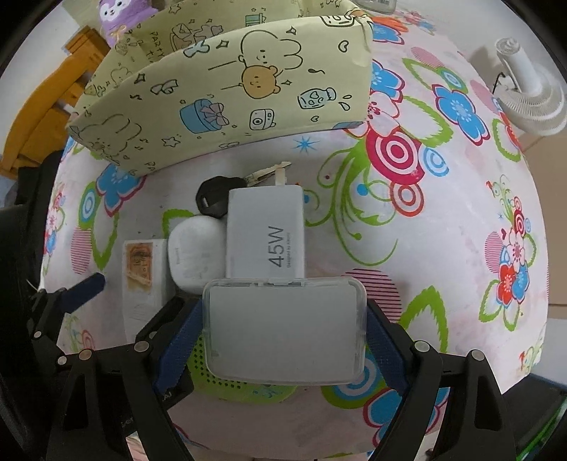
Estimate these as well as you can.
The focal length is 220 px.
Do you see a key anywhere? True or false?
True
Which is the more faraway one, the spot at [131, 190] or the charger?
spot at [131, 190]
